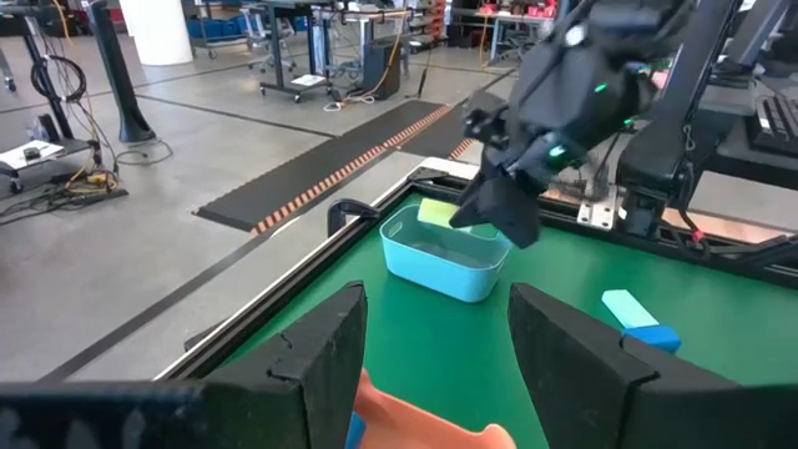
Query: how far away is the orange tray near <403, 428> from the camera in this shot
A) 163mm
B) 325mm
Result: B
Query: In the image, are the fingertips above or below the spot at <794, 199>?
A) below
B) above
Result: A
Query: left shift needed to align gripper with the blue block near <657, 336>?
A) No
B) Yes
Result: A
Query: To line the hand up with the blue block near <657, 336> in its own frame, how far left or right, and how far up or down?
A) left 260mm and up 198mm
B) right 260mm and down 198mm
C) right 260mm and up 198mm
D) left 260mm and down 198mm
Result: B
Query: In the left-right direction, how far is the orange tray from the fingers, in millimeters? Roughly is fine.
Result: left 10mm
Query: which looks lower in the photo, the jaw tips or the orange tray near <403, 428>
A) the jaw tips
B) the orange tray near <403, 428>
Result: B
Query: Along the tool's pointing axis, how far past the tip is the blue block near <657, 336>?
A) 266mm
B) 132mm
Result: A
